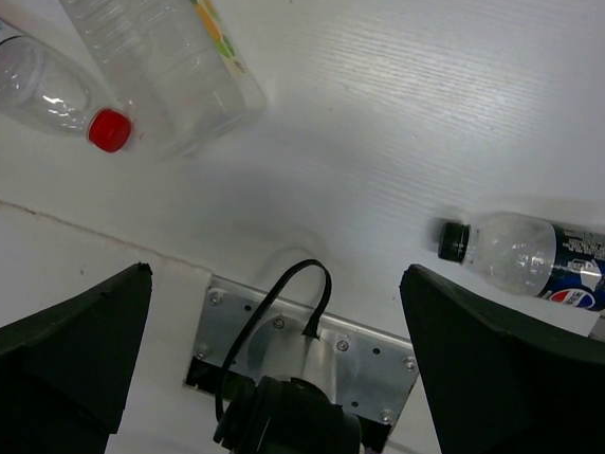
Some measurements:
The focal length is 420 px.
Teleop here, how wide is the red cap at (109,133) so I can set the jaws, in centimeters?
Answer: roughly 2.9 centimeters
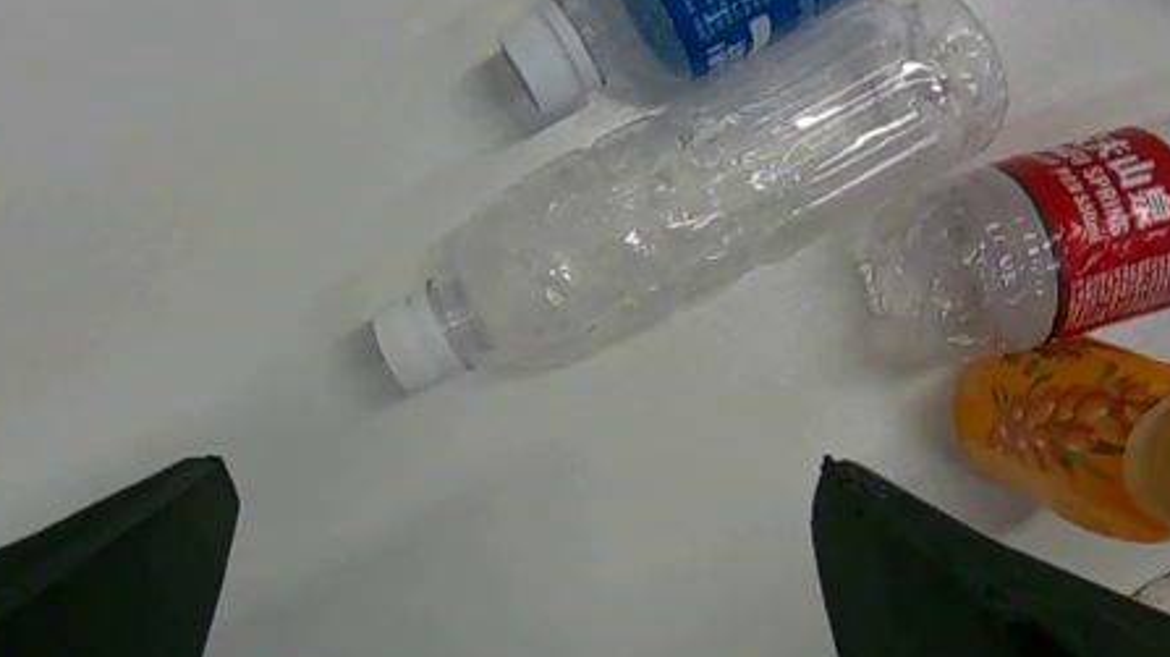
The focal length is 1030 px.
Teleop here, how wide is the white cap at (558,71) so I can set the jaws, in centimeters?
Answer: roughly 2.4 centimeters
